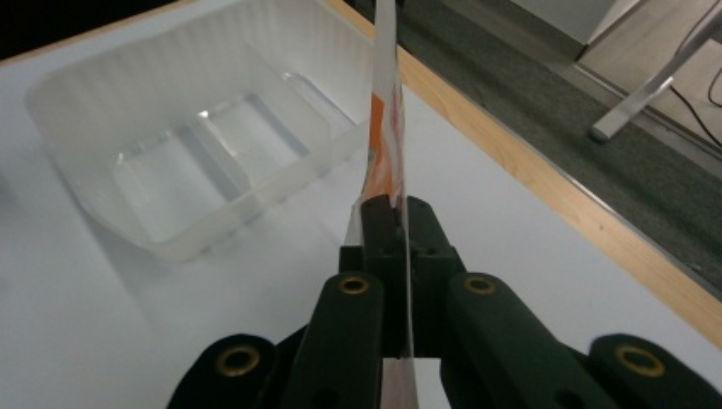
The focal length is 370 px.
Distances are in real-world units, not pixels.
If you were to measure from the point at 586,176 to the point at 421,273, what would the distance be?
52.67 inches

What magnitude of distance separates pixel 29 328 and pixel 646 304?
473mm

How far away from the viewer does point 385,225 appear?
0.093 meters

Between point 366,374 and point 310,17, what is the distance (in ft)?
1.181

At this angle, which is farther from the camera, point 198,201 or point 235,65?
point 235,65

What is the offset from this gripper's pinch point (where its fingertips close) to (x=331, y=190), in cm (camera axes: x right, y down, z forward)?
(-3.5, -1.9, 22.3)

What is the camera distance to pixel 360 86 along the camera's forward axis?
343 millimetres

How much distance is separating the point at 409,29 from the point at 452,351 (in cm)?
162.2

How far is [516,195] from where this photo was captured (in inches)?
13.76

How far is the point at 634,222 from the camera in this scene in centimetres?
112.2

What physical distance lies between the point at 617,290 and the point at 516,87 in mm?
1244

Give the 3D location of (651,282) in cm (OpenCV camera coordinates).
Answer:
(26.8, 7.2, 33.8)

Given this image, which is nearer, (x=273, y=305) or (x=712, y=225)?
(x=273, y=305)

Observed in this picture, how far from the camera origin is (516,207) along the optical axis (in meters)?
0.343

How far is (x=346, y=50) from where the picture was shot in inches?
13.09

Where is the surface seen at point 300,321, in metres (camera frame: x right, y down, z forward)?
(-0.045, 0.088, 0.277)

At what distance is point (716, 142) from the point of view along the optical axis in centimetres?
131.6

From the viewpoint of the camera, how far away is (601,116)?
134.1 centimetres

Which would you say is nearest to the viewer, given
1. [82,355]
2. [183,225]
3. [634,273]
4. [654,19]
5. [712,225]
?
[82,355]

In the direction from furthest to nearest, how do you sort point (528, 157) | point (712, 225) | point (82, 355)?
point (712, 225)
point (528, 157)
point (82, 355)

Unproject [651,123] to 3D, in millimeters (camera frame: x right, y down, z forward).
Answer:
(1060, -293, 1338)

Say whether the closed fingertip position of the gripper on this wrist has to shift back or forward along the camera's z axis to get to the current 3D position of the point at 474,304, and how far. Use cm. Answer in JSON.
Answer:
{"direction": "back", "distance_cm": 4.7}

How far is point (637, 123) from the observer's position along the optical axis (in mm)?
1332

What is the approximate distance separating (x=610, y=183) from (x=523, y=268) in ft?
3.647

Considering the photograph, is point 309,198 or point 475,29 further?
point 475,29

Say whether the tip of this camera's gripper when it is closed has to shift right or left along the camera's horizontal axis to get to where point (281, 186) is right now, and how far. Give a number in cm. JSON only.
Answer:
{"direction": "left", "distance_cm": 7.3}

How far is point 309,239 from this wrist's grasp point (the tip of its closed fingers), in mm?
205
